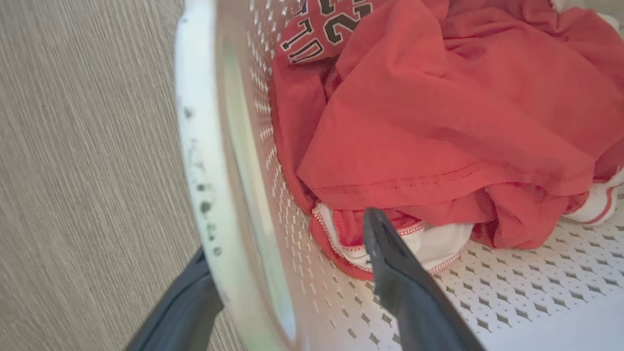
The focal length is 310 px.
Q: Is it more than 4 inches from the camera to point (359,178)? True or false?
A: True
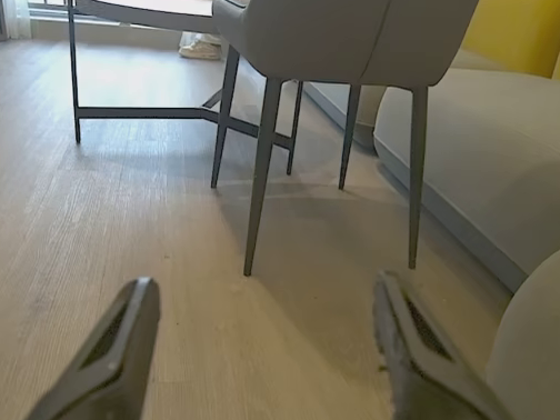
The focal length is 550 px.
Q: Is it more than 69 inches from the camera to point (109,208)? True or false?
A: False
